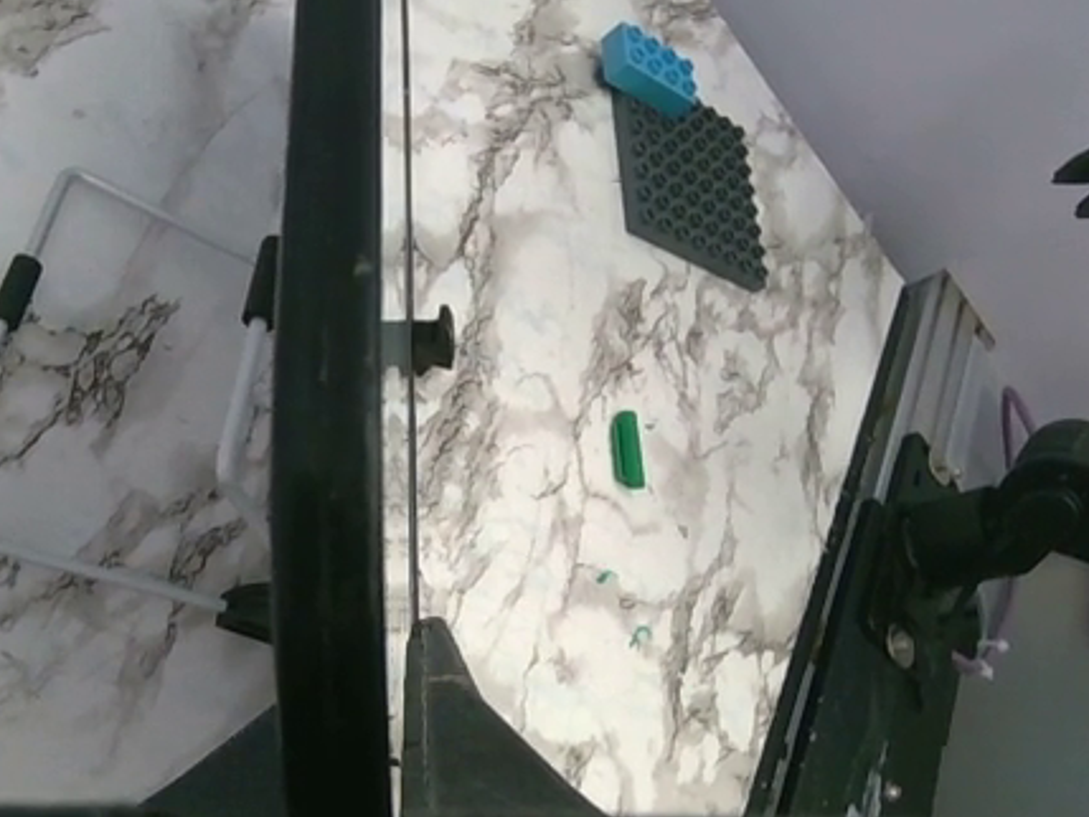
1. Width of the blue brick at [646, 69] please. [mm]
38
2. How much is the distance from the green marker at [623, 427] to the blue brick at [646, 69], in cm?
23.7
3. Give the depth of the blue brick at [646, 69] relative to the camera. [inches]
23.7
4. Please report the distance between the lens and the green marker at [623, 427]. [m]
0.530
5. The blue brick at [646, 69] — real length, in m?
0.069
